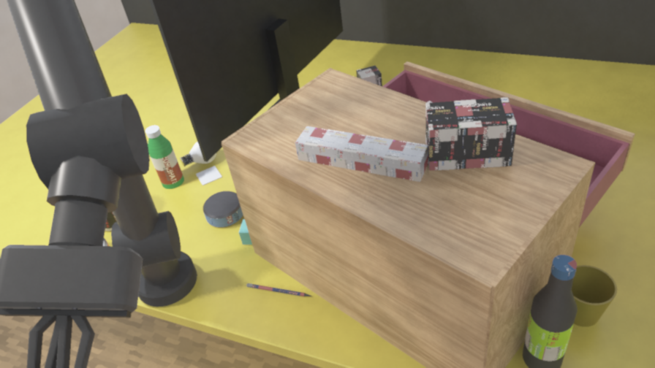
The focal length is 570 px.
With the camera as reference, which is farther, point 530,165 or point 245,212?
point 245,212

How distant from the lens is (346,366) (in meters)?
0.938

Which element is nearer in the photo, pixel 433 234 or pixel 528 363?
pixel 433 234

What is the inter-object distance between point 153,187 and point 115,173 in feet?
2.511

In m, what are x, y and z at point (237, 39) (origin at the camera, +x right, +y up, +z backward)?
(-0.188, 0.304, -1.198)

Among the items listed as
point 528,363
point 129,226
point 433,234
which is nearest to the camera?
point 433,234

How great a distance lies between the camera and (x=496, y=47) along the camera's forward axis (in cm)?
160.3

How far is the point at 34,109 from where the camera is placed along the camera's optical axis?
168.6 centimetres

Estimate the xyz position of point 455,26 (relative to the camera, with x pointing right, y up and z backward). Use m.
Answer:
(0.360, 0.444, -1.608)

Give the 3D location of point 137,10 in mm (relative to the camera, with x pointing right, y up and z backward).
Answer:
(-671, 614, -2016)

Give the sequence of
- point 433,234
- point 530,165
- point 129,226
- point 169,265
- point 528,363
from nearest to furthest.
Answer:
1. point 433,234
2. point 530,165
3. point 528,363
4. point 129,226
5. point 169,265

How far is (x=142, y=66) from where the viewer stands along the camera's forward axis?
1.807 metres

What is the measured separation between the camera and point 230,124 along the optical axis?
1.250 meters

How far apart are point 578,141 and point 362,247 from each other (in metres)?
0.514

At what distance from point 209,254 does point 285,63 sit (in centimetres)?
47.8

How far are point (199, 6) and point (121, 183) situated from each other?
1.235ft

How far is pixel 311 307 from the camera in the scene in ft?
3.388

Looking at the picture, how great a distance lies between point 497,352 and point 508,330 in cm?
3.5

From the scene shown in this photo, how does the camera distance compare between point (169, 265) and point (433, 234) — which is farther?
point (169, 265)

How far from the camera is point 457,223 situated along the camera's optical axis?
0.764 metres

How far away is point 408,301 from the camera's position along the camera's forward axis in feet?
2.745

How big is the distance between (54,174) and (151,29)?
1.553 metres

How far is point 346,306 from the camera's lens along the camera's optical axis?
3.259ft
